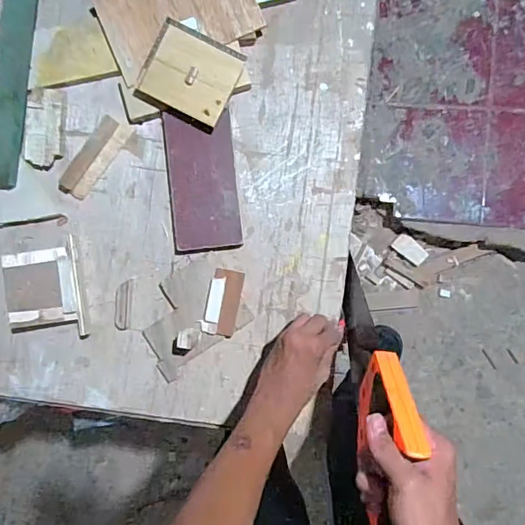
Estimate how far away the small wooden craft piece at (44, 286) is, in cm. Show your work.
Endpoints: (68, 235), (84, 337)
Real span ~ 14.3 cm
Span in pixels = sqrt((84 - 68)**2 + (337 - 235)**2) = 103 px
Focal length ~ 460 px
Distance from the camera = focal length * real span / span in pixels = 460 * 14.3 / 103 = 63.9 cm
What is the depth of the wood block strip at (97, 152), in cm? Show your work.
Endpoints: (118, 121), (66, 193)
Real span ~ 12.5 cm
Span in pixels = sqrt((118 - 66)**2 + (193 - 121)**2) = 89 px
Distance from the camera = focal length * real span / span in pixels = 460 * 12.5 / 89 = 64.6 cm
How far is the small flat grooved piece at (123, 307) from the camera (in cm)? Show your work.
Endpoints: (125, 280), (121, 330)
Real span ~ 7.0 cm
Span in pixels = sqrt((125 - 121)**2 + (330 - 280)**2) = 50 px
Distance from the camera = focal length * real span / span in pixels = 460 * 7.0 / 50 = 64.4 cm
